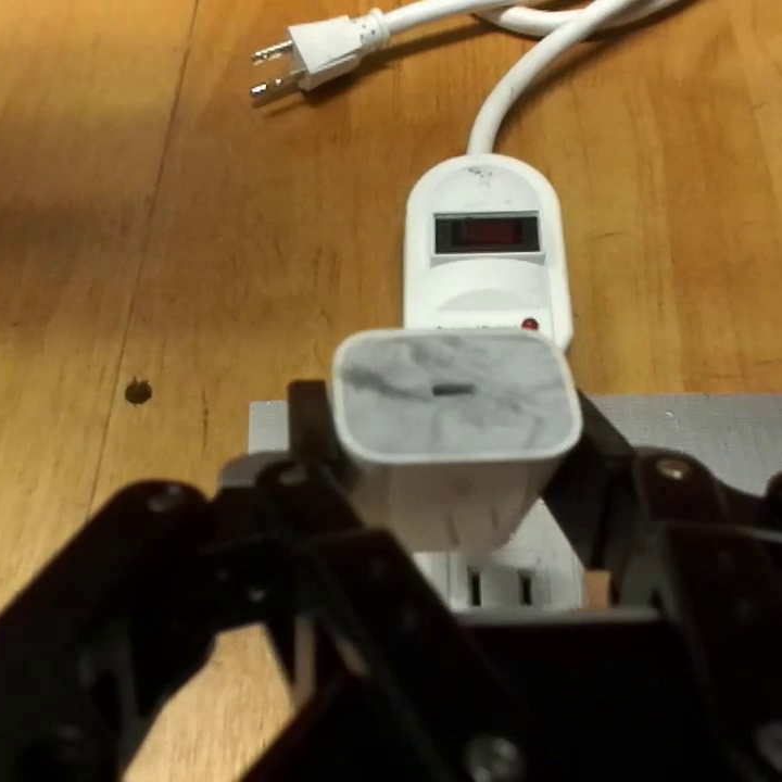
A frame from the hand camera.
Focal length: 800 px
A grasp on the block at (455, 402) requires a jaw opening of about 4.2 cm.
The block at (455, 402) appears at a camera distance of 14.2 cm.
